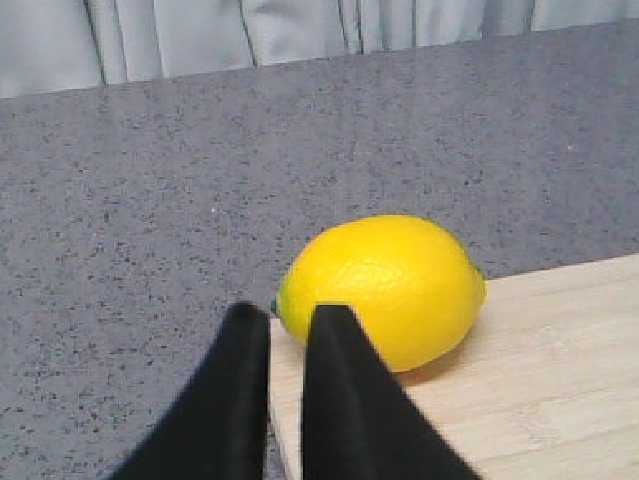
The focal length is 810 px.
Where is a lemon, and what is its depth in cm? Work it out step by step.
Position in the image: (383, 290)
Edges: (293, 262), (478, 315)
Apparent span = √((478 − 293)² + (315 − 262)²) = 192 px
Real span ≈ 8.1 cm
Depth = focal length × real span ÷ apparent span = 810 × 8.1 ÷ 192 = 34.2 cm
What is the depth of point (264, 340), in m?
0.100
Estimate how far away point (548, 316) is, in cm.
39.3
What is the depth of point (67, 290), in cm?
44.7
